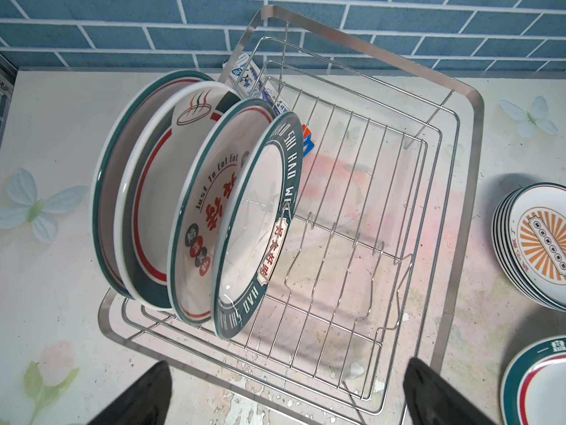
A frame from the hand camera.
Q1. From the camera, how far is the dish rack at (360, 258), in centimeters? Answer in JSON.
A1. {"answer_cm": 34.7}

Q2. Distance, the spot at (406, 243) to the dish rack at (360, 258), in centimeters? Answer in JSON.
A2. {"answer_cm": 7.9}

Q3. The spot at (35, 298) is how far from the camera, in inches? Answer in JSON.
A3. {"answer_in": 11.8}

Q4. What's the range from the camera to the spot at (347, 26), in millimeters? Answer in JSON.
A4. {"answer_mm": 412}

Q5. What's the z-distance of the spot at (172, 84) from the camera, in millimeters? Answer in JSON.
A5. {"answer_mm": 177}

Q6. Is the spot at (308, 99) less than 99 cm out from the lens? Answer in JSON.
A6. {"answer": true}

